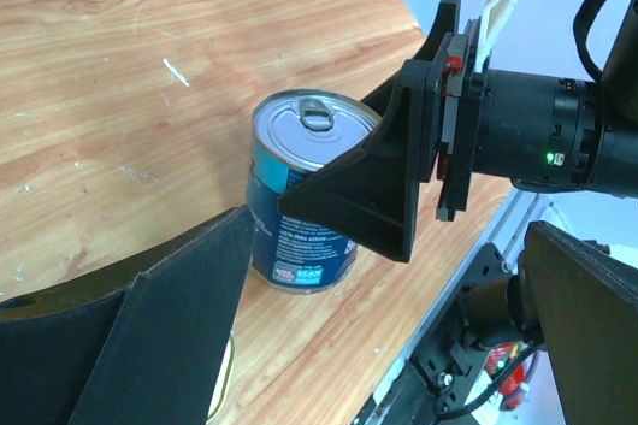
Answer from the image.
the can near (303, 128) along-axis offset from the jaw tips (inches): 4.3
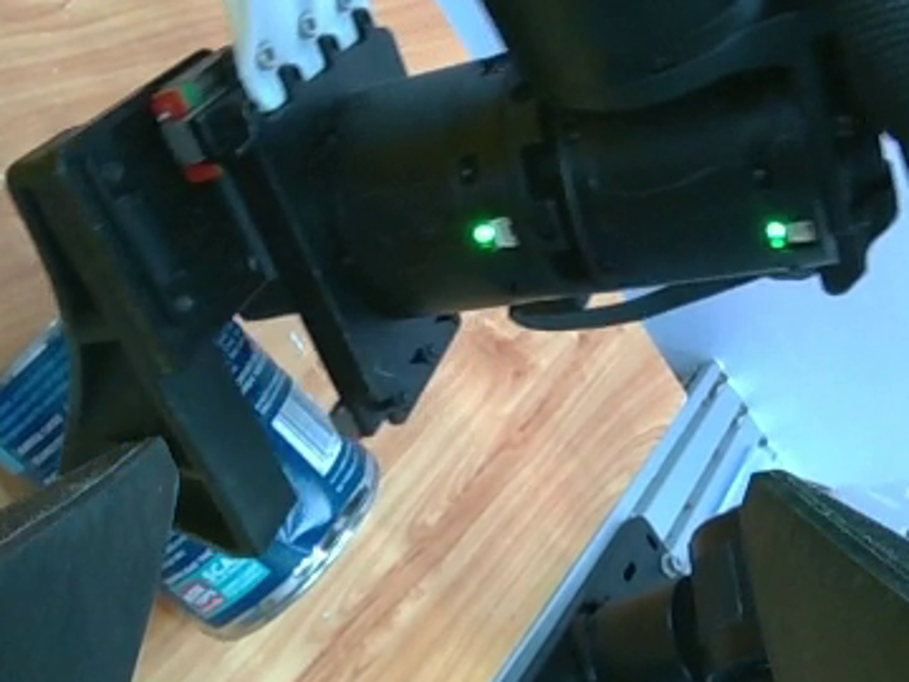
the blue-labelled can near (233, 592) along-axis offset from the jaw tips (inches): 2.3
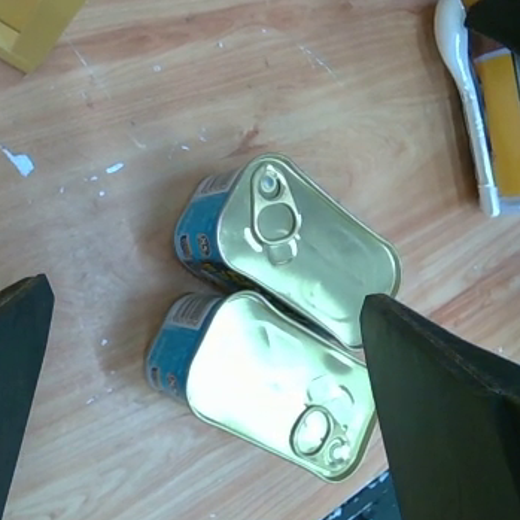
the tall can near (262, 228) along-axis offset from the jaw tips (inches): 3.0
